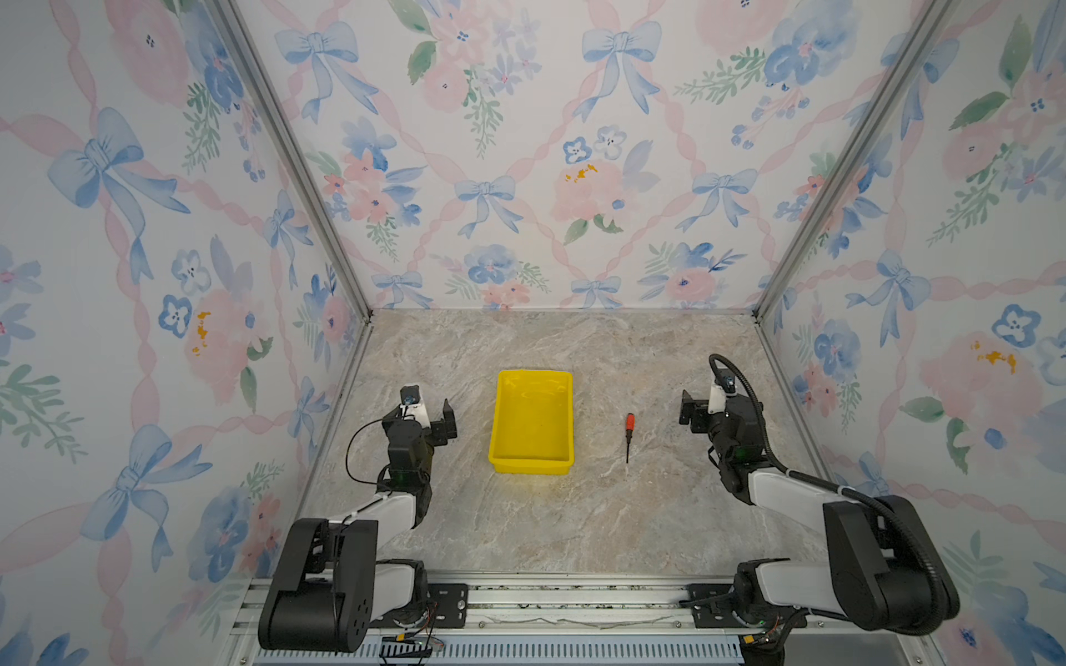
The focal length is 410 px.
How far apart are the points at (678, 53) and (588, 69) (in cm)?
16.8
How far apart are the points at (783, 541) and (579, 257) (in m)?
0.79
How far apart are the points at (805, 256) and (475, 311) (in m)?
0.90
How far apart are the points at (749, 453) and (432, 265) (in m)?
0.88
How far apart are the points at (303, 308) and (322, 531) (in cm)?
64.5
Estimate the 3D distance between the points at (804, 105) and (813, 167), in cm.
15.2
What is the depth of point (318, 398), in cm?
102.2
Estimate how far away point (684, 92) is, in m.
0.82
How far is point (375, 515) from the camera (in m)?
0.53
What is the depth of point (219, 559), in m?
0.70
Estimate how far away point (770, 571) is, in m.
0.64
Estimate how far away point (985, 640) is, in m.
0.64
